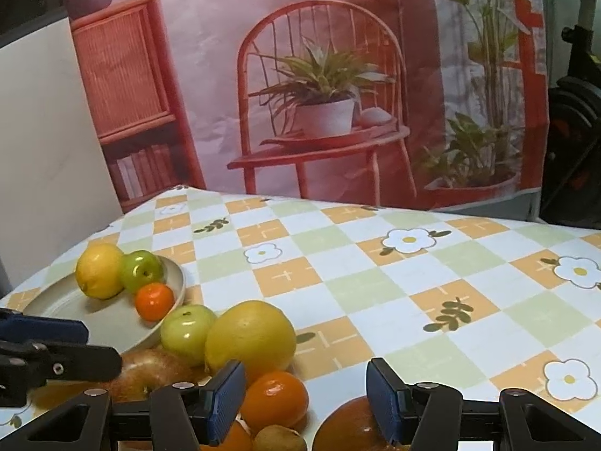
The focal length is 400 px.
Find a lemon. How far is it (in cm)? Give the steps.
Pixel: (254, 332)
Edge pixels: (210, 329), (293, 354)
Span in the image = √((293 − 210)² + (354 − 329)²) = 87 px
Real span ≈ 5.6 cm
Depth = focal length × real span ÷ span in the image = 400 × 5.6 ÷ 87 = 25.7 cm
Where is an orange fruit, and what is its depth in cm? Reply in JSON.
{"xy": [277, 398], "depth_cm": 22.2}
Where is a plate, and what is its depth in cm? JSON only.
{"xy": [113, 323], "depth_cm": 34.8}
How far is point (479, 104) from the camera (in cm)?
96.5
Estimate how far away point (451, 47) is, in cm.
87.3
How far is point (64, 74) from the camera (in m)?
0.92
